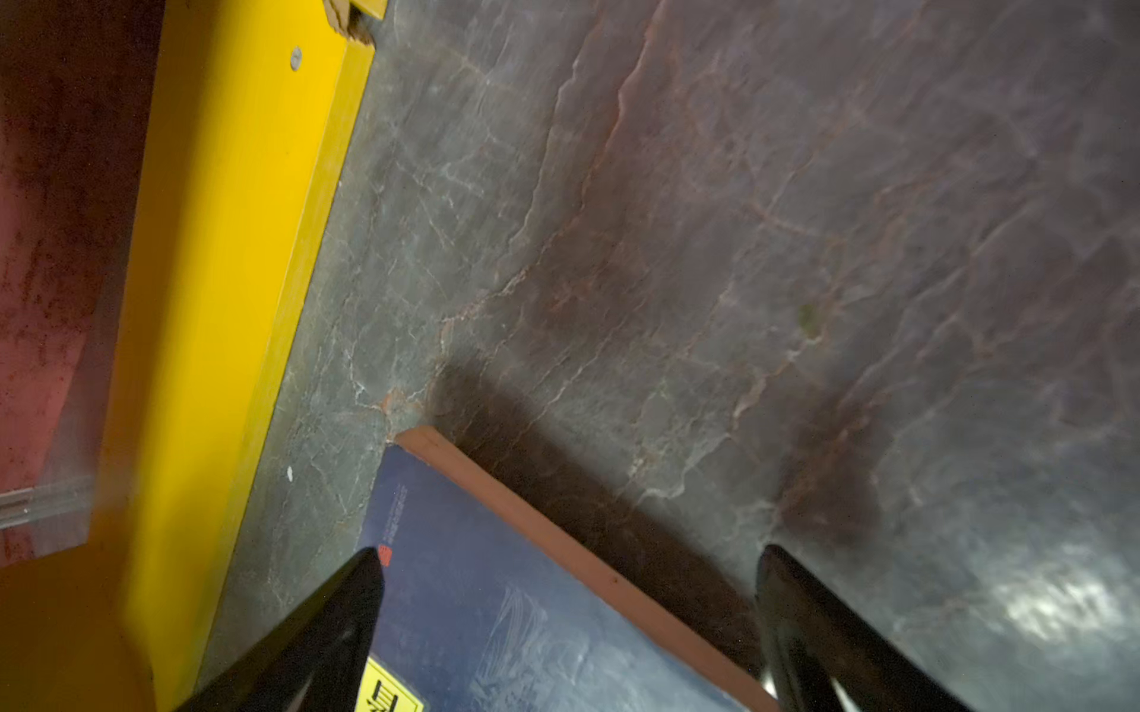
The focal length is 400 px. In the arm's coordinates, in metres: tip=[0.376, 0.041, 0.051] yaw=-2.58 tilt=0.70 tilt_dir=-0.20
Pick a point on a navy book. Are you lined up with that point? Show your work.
Navy book: pixel (512, 624)
Where the gripper would land if it went straight down: (622, 514)
Gap right in the picture ≈ -0.026 m
Gap up in the picture ≈ -0.028 m
Picture right, in the arm's axes = (cos(yaw), sin(yaw)) = (cos(-2.58), sin(-2.58)) = (-0.846, -0.533)
Picture up, in the arm's axes = (-sin(yaw), cos(yaw)) = (0.533, -0.846)
Move = gap right × picture right + gap up × picture up = -0.026 × (-0.846, -0.533) + (-0.028) × (0.533, -0.846) = (0.007, 0.038) m
Goal = tip + move = (0.376, 0.041) + (0.007, 0.038) = (0.383, 0.079) m
Distance to move = √(0.007² + 0.038²) = 0.039 m
Lined up (within 0.02 m)? 0.039 ≥ 0.02, so no
